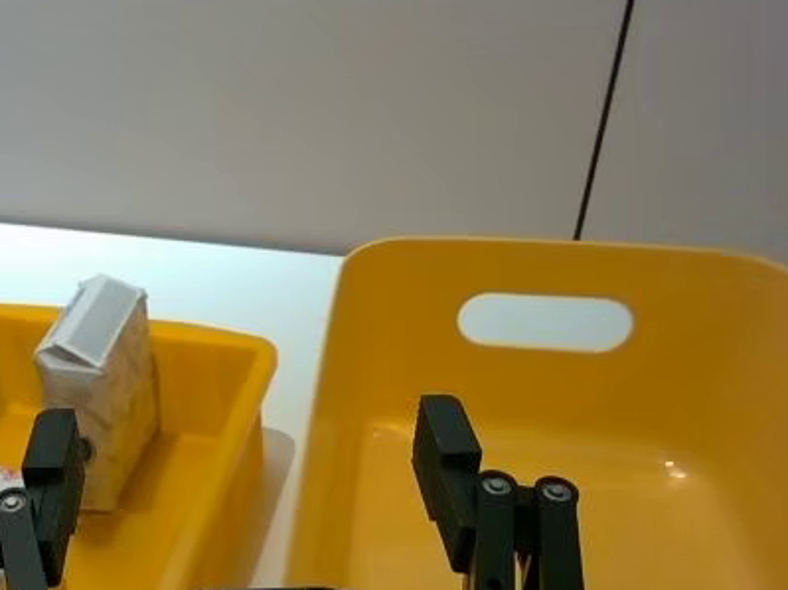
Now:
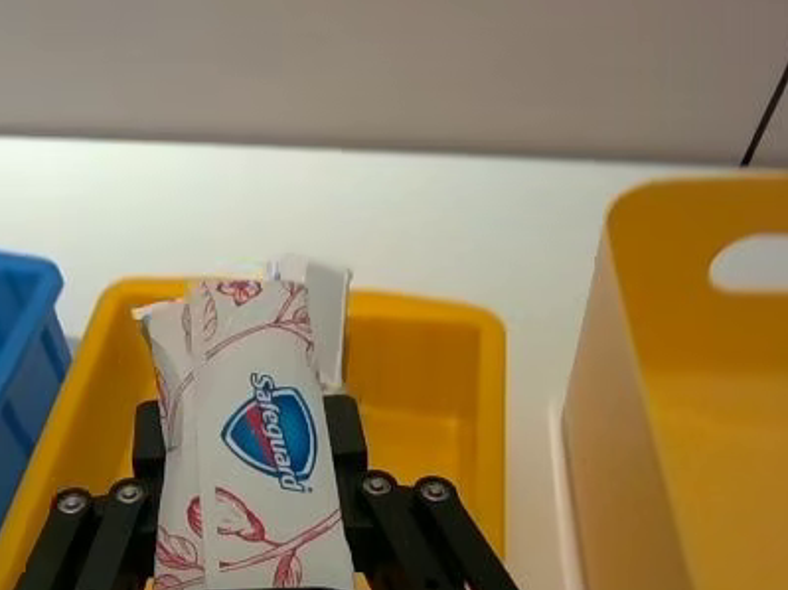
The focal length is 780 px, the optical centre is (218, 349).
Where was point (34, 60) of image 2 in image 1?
out of view
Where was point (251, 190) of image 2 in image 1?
[146, 270]
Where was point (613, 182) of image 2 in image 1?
hidden
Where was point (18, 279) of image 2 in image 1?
out of view
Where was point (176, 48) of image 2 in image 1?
[95, 151]
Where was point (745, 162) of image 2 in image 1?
hidden
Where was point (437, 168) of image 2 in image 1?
[306, 264]
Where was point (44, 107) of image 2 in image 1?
out of view
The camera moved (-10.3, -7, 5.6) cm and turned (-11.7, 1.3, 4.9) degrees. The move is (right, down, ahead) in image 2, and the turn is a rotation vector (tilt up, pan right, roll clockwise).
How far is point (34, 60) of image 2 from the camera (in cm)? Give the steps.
In image 1: out of view, so can't triangulate
Depth: about 54.8 cm
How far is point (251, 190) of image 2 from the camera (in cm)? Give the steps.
In image 1: (146, 270)
Lens distortion: small
With the camera's turn undone = (146, 270) rotated by (11.7, -1.3, -4.9) degrees = (111, 111)
Shift in x = 111 - 251 = -140 px
Pixels from centre = 111 - 218 = -107 px
Depth = (focal length * move right - pixels from centre * move ahead) / shift = (780 * (-10.3) - (-107) * 5.6) / (-140) = (-8034 - (-599.2)) / (-140) = -7434.8 / (-140) = 53.1 cm
